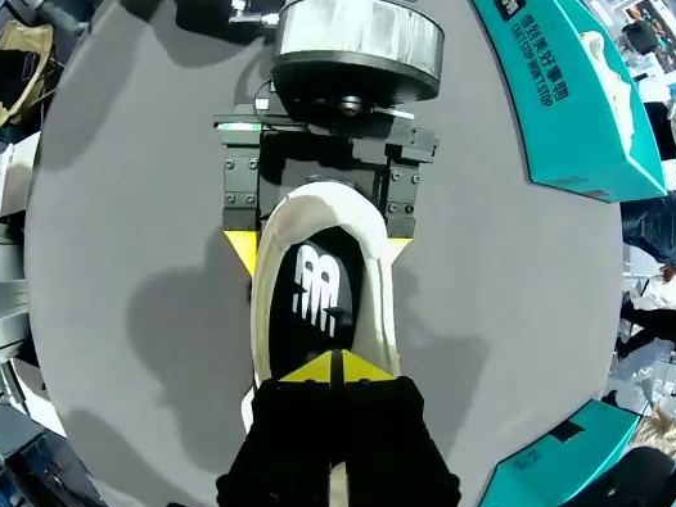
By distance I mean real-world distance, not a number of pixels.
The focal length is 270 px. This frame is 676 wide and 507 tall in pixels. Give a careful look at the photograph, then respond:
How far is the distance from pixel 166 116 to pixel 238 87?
0.07 m

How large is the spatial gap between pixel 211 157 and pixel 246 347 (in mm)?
163

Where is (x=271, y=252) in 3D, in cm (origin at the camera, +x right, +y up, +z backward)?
(-3.2, 0.1, -13.0)

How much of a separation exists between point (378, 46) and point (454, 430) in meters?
0.34

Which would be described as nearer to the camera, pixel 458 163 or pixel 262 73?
pixel 262 73

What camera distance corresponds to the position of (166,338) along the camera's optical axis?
0.20m

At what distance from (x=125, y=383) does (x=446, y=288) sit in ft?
1.08

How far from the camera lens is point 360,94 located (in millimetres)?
89

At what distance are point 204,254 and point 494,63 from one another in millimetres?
420

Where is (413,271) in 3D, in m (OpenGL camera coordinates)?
(0.066, -0.016, -0.234)

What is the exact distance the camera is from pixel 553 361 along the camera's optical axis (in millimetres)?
273

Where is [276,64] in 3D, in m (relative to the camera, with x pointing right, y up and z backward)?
(-0.021, 0.064, -0.075)

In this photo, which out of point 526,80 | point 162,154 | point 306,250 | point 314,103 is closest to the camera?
point 314,103

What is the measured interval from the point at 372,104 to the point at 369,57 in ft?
0.10

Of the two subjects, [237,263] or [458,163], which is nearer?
[237,263]

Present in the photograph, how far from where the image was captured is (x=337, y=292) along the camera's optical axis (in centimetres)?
17.8

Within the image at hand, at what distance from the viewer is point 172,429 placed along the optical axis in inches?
7.54

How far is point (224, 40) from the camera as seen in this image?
203 millimetres

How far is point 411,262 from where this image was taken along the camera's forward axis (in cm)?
23.4

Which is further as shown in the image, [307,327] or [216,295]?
[216,295]

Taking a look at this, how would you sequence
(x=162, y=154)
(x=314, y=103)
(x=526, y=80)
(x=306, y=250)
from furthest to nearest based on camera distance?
1. (x=526, y=80)
2. (x=162, y=154)
3. (x=306, y=250)
4. (x=314, y=103)

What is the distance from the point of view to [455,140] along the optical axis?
244 millimetres

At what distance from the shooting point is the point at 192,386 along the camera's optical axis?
198 millimetres
